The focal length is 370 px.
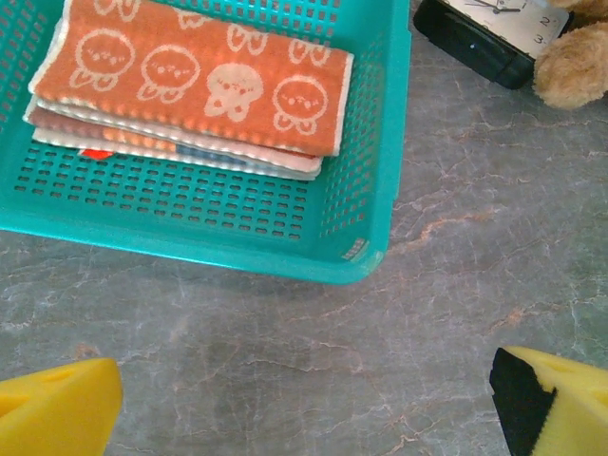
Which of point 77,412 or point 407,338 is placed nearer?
point 77,412

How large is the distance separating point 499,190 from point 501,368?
1.086ft

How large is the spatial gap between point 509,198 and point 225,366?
1.047 ft

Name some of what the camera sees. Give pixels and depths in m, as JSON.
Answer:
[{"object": "teal basket", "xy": [190, 249], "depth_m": 0.222}]

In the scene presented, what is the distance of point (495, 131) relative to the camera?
0.396 m

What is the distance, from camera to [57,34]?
1.075 ft

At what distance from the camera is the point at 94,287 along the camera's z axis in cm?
31.3

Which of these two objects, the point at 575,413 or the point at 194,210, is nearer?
the point at 575,413

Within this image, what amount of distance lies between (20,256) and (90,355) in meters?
0.105

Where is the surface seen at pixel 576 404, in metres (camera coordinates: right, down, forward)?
(0.050, 0.032, 0.067)

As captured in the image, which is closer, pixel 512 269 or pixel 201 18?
pixel 201 18

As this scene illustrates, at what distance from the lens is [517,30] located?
1.302 feet

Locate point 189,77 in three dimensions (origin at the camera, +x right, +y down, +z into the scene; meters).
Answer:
(-0.097, -0.134, 0.328)

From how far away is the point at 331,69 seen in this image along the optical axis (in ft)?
1.098

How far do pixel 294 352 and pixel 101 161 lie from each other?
24.2cm

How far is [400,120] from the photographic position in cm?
26.5

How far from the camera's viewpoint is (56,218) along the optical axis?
22.1 centimetres

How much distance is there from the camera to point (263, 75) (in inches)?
13.25
